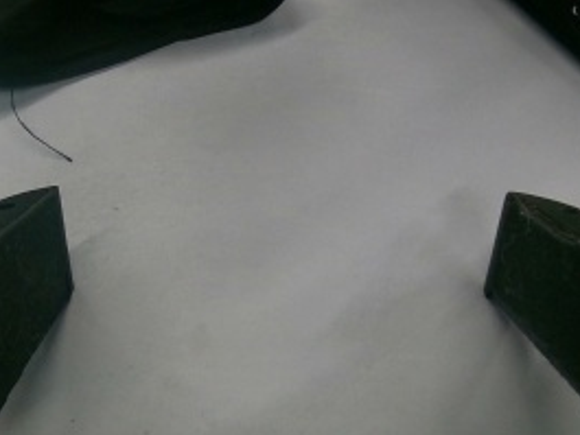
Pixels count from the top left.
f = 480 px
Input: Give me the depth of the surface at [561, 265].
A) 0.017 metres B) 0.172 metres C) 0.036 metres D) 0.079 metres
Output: D
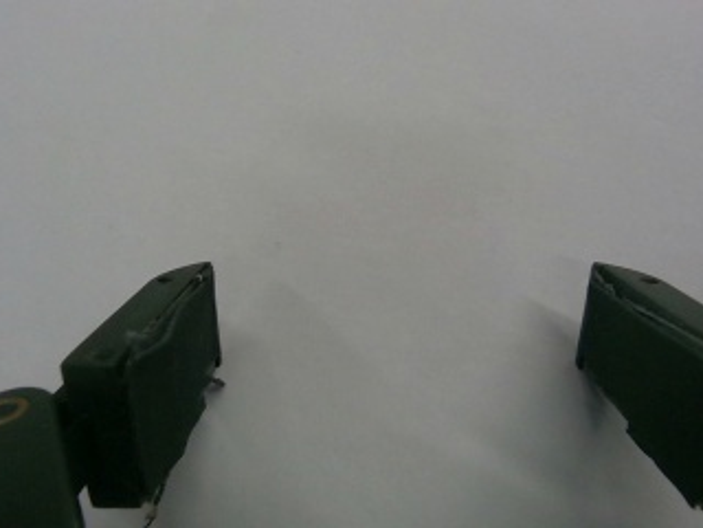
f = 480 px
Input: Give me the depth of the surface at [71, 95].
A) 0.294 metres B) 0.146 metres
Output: B
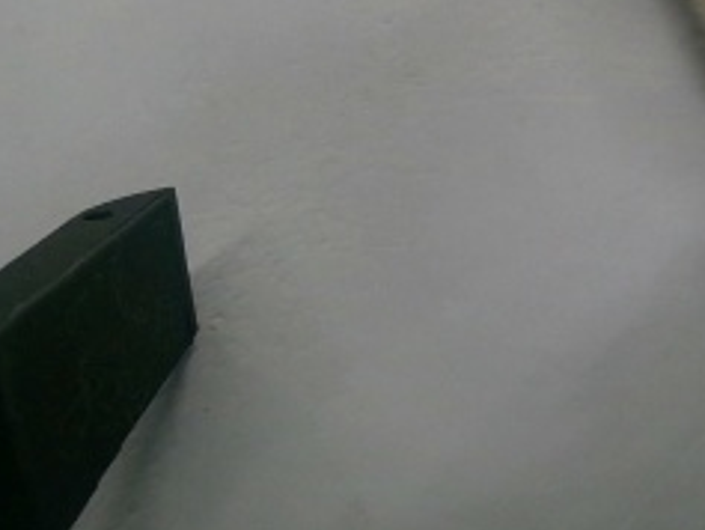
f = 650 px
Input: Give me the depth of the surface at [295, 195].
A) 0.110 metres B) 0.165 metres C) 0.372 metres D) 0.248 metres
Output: A
